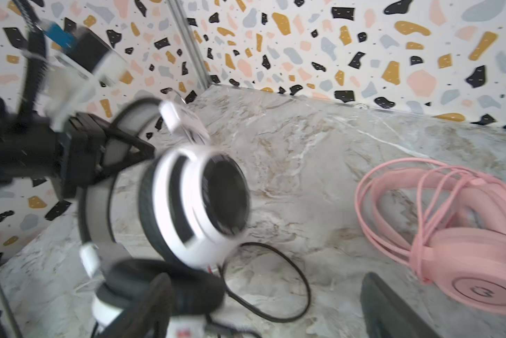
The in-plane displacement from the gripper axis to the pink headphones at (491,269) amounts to 22.6 centimetres to the right and 11.5 centimetres down.
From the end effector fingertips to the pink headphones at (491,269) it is 27.1 centimetres.
